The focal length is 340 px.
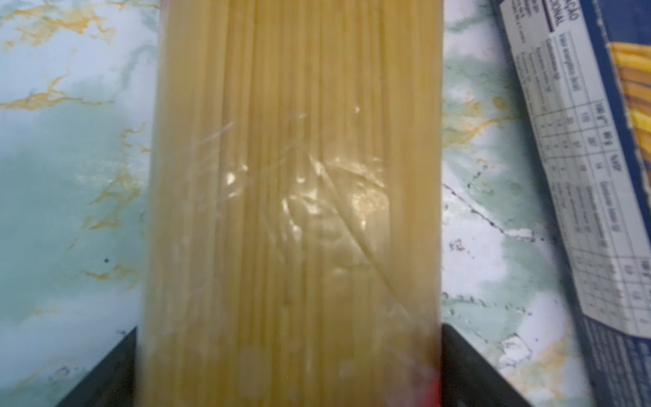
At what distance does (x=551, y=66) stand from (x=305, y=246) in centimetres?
9.1

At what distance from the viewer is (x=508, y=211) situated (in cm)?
12.7

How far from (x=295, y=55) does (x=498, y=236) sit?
3.76 inches

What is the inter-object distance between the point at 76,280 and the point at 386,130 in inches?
3.69

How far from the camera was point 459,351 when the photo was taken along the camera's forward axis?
9.1cm

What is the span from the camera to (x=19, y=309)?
92 millimetres

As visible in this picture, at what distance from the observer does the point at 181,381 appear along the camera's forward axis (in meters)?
0.070

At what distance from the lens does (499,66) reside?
0.408 ft

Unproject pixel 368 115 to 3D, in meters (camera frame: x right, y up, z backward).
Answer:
(0.009, 0.018, -0.071)

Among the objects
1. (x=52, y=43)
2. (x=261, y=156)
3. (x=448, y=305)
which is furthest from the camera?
(x=448, y=305)

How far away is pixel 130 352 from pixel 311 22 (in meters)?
0.082

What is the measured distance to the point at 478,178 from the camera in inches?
4.88

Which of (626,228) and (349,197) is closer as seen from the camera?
(349,197)

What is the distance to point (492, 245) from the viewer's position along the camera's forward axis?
0.126 meters

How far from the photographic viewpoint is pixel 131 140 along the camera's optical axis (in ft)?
0.317

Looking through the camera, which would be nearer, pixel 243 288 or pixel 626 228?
pixel 243 288

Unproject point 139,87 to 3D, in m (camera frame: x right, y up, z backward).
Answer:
(-0.057, 0.033, -0.096)

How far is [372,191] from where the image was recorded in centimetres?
7.2

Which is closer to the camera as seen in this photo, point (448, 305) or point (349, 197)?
point (349, 197)

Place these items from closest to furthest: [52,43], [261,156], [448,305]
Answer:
[261,156] < [52,43] < [448,305]

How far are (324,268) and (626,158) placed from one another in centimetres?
8.8

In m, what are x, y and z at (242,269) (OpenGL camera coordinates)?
(-0.016, -0.011, -0.067)
